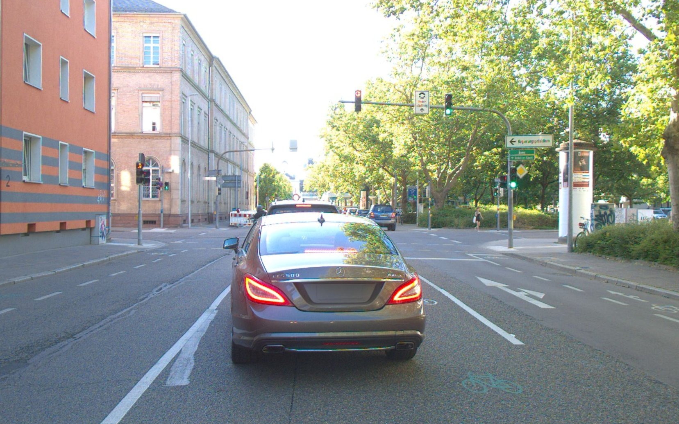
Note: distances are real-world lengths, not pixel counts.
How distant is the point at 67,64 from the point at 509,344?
1967cm

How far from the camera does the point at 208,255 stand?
21253 millimetres

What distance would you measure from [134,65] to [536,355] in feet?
136

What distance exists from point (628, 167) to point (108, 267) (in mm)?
42262

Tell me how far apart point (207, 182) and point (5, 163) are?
37.9 meters

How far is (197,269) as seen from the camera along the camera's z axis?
16599 millimetres

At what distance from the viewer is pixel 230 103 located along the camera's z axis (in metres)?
68.6

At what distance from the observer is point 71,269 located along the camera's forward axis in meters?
16.5

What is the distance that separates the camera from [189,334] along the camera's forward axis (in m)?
8.03

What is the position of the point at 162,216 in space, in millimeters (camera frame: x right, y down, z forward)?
(-11712, 270, 43618)

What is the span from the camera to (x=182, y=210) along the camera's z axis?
45280mm

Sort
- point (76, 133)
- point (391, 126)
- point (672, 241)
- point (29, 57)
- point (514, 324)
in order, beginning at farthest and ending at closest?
point (391, 126) > point (76, 133) > point (29, 57) > point (672, 241) > point (514, 324)

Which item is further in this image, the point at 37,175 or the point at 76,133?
the point at 76,133

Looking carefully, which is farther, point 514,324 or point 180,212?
point 180,212

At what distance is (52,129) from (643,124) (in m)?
17.8

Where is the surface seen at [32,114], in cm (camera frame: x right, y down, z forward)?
(-916, -278, 1958)

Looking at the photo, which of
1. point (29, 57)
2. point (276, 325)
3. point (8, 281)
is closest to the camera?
point (276, 325)

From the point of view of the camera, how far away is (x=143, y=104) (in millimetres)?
43930

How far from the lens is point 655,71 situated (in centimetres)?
1547

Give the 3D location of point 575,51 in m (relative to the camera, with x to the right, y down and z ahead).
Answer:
(7.39, -4.80, 20.80)

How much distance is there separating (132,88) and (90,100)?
764 inches

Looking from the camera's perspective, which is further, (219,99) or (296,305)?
(219,99)

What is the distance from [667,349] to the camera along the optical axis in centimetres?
755
